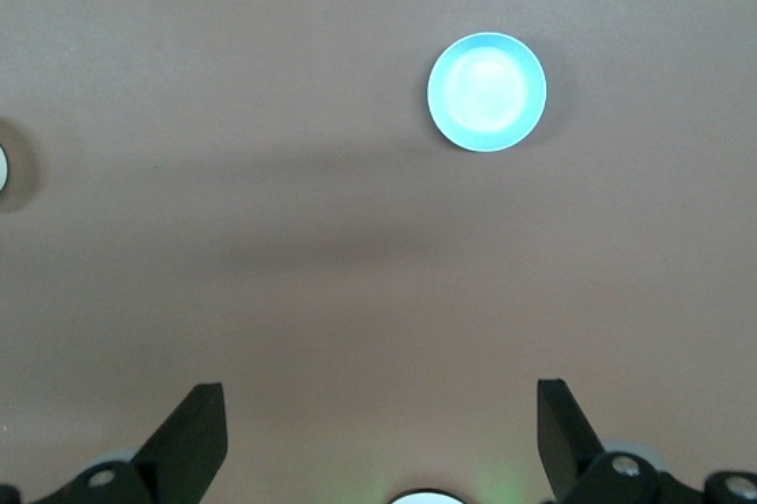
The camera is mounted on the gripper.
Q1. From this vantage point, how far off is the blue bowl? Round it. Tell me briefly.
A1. Looks like 22 inches.

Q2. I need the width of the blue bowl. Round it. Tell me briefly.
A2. Roughly 5 inches.

